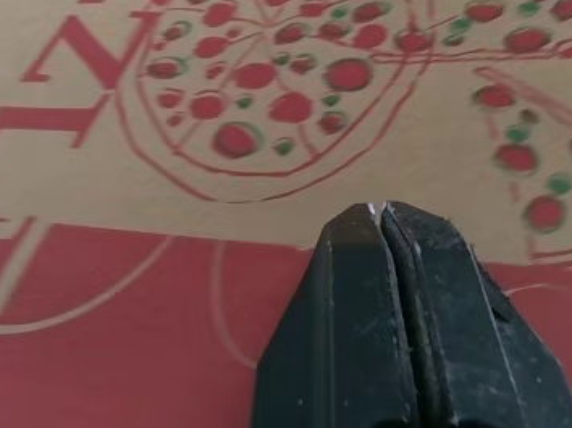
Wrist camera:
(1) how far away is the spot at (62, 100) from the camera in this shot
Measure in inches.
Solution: 6.2 in
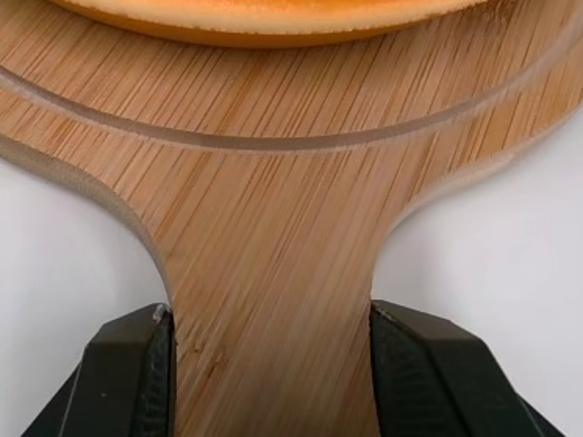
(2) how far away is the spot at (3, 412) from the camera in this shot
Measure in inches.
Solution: 3.7 in
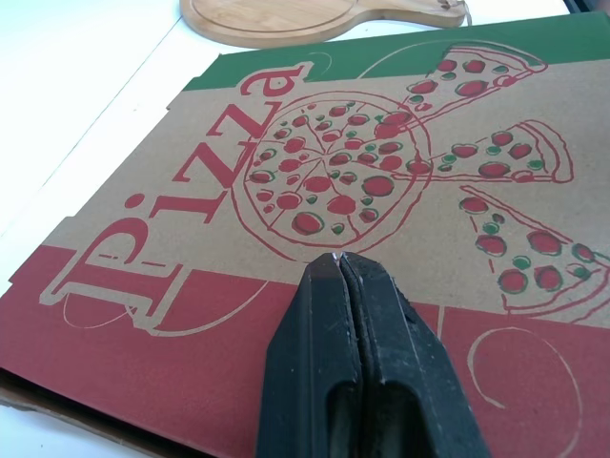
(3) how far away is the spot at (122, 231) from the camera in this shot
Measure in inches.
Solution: 5.7 in
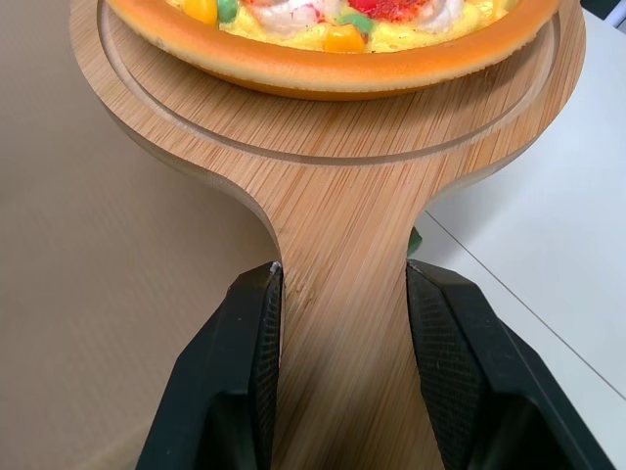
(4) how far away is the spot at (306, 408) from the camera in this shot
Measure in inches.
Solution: 3.3 in
